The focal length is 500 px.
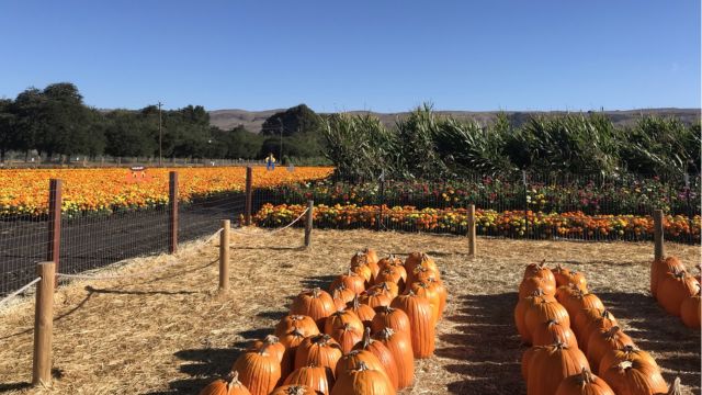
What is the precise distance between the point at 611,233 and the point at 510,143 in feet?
18.0

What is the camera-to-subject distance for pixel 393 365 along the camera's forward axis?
342 cm

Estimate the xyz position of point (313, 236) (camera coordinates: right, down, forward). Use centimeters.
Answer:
(-81, 83, 1065)

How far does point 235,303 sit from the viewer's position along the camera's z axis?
226 inches

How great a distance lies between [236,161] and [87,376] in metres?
73.5

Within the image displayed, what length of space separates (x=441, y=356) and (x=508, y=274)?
133 inches

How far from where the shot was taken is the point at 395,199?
42.4ft

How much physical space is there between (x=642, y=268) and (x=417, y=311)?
5.22m

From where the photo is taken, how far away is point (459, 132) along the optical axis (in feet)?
49.3

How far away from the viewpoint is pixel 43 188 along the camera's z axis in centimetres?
1458

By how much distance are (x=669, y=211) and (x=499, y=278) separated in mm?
6455

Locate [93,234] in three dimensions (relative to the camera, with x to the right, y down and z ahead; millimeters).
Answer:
(-5691, 813, 11008)

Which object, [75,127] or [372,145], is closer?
[372,145]

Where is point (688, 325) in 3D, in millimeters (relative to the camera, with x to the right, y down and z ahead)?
(3368, 1276, 4969)

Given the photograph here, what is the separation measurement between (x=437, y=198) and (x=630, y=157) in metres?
5.95

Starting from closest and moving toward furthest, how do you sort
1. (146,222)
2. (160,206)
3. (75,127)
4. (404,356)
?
(404,356), (146,222), (160,206), (75,127)

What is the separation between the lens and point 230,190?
64.3 feet

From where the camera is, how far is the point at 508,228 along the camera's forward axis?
35.1ft

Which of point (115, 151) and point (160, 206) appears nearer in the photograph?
point (160, 206)

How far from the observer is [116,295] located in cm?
601

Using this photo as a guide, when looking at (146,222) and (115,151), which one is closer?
(146,222)

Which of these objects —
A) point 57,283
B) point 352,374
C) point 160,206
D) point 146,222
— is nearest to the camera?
point 352,374

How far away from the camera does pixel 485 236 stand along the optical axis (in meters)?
10.7
